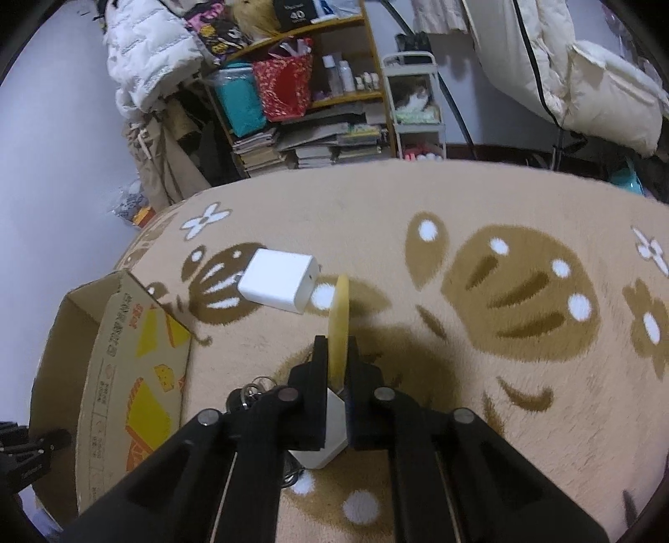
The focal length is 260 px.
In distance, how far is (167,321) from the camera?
0.211 metres

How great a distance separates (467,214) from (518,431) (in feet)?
0.734

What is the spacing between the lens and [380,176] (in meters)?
0.347

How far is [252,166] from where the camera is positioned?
1031 mm

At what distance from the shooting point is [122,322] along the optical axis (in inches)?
5.88

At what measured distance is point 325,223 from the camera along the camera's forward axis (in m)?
0.301

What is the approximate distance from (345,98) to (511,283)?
92.1 centimetres

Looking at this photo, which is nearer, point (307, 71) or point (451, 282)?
point (451, 282)

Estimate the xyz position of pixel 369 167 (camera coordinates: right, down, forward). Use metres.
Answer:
(0.057, -0.172, 0.373)

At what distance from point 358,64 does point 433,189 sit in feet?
2.996

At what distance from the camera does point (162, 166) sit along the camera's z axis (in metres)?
0.879

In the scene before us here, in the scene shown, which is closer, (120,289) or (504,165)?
(120,289)

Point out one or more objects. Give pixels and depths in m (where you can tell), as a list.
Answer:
- white charger block [277, 281]: 0.225 m
- thin yellow disc [340, 321]

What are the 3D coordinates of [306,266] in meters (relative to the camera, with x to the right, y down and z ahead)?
(-0.023, -0.010, 0.228)

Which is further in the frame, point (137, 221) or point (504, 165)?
point (137, 221)

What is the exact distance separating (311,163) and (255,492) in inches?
44.55

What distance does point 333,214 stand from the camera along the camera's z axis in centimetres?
31.0

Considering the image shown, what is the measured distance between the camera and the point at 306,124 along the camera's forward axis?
3.125 feet
